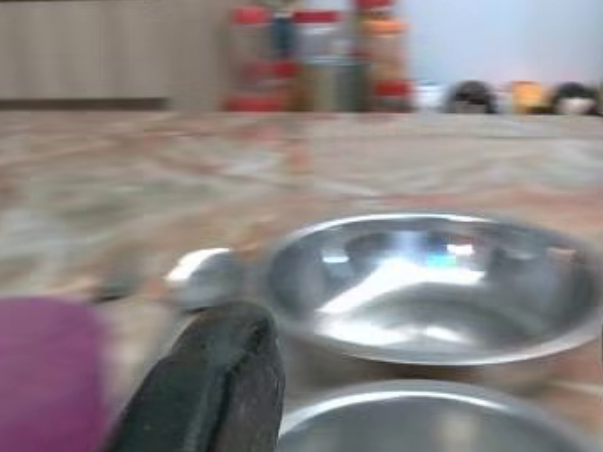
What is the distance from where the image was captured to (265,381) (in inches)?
3.39

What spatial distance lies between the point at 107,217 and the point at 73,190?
0.101 metres

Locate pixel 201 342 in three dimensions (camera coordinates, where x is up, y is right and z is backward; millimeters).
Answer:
(-13, -11, -81)

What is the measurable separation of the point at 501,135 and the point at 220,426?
0.804 m

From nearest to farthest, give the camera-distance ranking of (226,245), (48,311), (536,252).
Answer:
(48,311) < (536,252) < (226,245)

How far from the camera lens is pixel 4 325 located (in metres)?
0.227

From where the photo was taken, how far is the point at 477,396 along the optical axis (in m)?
0.233

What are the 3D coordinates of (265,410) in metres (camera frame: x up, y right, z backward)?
(-0.022, -0.004, -0.086)

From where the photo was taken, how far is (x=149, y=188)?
0.664 meters

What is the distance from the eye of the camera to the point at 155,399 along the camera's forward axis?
0.070 metres

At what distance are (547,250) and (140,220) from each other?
1.084ft

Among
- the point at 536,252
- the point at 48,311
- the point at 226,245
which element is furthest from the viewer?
the point at 226,245

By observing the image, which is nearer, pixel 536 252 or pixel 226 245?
pixel 536 252

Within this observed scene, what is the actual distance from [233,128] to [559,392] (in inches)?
25.74

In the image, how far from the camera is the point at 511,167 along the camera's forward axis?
688 mm

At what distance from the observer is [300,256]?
373 millimetres

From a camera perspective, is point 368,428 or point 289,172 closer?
point 368,428

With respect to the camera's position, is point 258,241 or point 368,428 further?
point 258,241

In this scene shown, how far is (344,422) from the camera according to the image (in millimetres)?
231

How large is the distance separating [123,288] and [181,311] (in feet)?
0.199

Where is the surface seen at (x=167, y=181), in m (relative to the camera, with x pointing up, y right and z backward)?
(0.040, -0.123, -0.682)

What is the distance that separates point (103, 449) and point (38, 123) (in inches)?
37.24

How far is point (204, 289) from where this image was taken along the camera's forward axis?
15.88 inches
